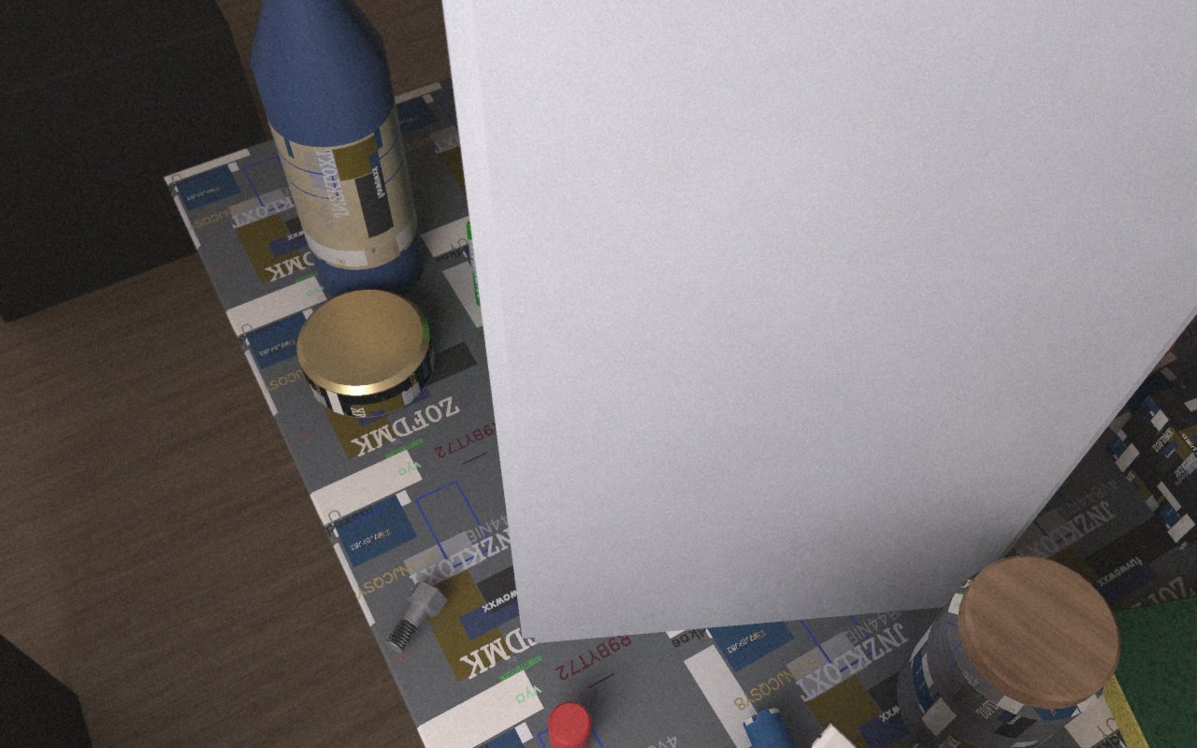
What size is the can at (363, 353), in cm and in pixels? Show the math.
True span ≈ 8.2 cm
Edges: (302, 369), (430, 337)
Apparent span = √((430 − 302)² + (369 − 337)²) = 132 px
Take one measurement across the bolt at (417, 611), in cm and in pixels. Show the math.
True span ≈ 4.0 cm
Edges: (392, 648), (435, 586)
Apparent span = √((435 − 392)² + (648 − 586)²) = 75 px
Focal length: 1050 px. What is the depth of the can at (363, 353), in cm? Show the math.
Depth = focal length × true span / apparent span = 1050 × 8.2 / 132 = 65.2 cm
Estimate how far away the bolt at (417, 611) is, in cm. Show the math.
Depth = focal length × true span / apparent span = 1050 × 4.0 / 75 = 56.0 cm
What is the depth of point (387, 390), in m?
0.660
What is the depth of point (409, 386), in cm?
67.2
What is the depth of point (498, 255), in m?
0.322
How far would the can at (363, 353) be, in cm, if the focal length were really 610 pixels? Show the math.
Depth = focal length × true span / apparent span = 610 × 8.2 / 132 = 37.9 cm
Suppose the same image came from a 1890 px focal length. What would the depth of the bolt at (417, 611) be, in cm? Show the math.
Depth = focal length × true span / apparent span = 1890 × 4.0 / 75 = 100.8 cm
